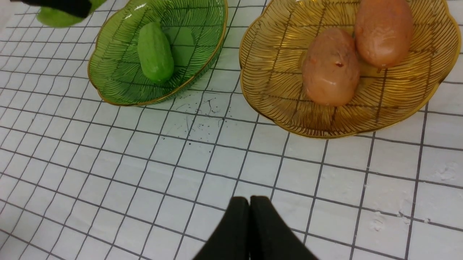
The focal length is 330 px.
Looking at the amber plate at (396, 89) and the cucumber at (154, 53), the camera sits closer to the amber plate.
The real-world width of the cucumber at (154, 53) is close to 5.0cm.
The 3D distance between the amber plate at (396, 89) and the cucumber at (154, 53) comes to 33.1cm.
